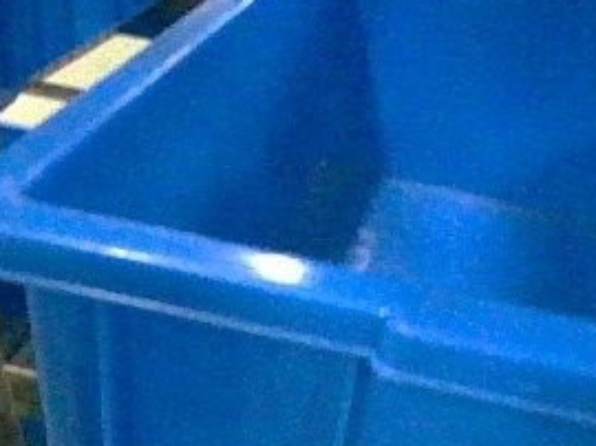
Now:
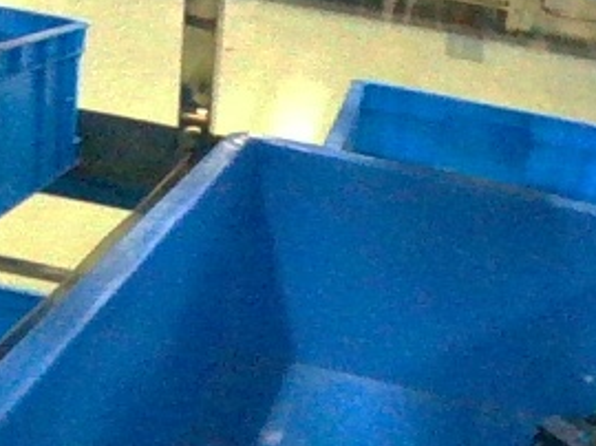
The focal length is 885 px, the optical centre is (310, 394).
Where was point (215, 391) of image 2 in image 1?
[306, 199]
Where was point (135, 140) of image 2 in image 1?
out of view
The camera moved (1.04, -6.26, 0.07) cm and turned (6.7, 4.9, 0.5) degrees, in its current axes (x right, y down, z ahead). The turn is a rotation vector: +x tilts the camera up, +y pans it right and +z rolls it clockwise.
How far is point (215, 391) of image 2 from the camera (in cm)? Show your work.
In image 1: (306, 199)
Lens distortion: small
With the camera's turn undone = (306, 199) rotated by (-6.7, -4.9, -0.5) degrees = (230, 305)
Shift in y = 305 - 391 = -86 px
Pixels from centre = 305 - 394 = -89 px
Depth = (focal length * move down - pixels from centre * move ahead) / shift = (885 * (-6.26) - (-89) * 0.07) / (-86) = (-5540.1 - (-6.23)) / (-86) = -5533.87 / (-86) = 64.3 cm
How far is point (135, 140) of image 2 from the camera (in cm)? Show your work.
In image 1: out of view, so can't triangulate
Depth by eye ≈ 105.8 cm
